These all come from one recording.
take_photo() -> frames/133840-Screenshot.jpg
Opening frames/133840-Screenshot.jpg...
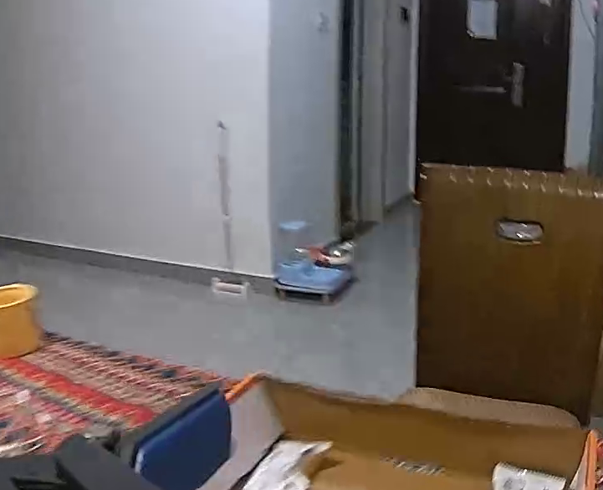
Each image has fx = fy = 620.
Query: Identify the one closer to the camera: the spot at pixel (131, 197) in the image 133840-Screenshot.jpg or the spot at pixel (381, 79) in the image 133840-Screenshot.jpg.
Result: the spot at pixel (131, 197) in the image 133840-Screenshot.jpg
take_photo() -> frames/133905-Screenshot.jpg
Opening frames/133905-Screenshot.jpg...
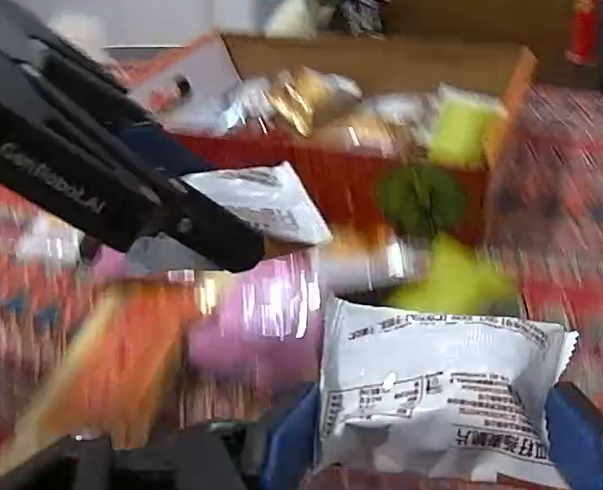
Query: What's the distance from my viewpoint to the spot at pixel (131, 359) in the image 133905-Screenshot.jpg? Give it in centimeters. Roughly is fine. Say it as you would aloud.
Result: thirty-two centimetres
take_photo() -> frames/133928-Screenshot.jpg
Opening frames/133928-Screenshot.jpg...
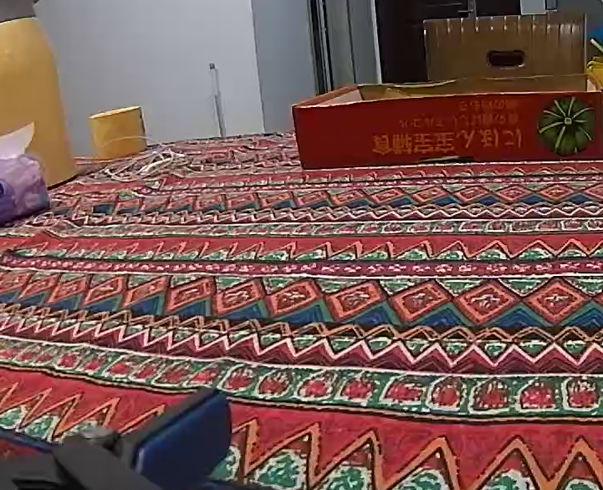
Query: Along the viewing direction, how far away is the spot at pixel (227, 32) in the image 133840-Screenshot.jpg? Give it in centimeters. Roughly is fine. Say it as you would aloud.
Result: two hundred eighty-one centimetres
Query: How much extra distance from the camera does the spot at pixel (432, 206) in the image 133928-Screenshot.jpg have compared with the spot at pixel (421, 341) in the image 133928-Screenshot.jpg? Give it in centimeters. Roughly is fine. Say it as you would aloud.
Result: twenty centimetres
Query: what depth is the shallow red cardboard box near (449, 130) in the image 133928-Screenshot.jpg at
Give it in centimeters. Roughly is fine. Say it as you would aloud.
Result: sixty centimetres
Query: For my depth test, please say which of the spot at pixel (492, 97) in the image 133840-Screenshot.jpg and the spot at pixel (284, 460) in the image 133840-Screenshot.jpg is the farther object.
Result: the spot at pixel (492, 97) in the image 133840-Screenshot.jpg
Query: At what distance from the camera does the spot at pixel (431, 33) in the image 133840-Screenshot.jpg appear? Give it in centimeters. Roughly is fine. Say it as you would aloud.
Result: four hundred fifty-two centimetres
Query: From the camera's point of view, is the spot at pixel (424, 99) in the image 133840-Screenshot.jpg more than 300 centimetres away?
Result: yes
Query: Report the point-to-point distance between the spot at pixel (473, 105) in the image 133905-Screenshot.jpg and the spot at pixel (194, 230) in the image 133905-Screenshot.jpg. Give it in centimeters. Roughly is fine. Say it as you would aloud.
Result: thirty-six centimetres
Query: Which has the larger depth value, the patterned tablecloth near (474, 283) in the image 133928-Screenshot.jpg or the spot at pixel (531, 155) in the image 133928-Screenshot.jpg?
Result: the spot at pixel (531, 155) in the image 133928-Screenshot.jpg
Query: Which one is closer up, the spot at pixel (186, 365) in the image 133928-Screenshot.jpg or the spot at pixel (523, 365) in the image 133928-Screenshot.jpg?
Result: the spot at pixel (523, 365) in the image 133928-Screenshot.jpg
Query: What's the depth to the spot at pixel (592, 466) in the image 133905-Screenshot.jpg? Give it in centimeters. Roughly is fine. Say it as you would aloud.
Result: nine centimetres
